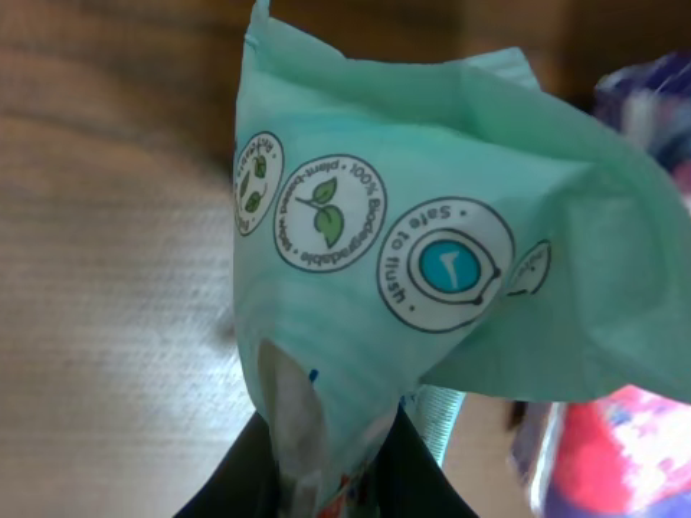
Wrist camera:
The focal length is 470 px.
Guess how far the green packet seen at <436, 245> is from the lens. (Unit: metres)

roughly 0.076 metres

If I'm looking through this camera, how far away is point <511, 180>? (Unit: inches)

roughly 3.1 inches

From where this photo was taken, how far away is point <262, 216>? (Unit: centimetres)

roughly 8.6 centimetres

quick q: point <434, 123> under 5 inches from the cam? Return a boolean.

true

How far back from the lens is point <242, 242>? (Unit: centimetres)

roughly 9.1 centimetres

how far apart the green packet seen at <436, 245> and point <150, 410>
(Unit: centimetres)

roughly 10.8 centimetres

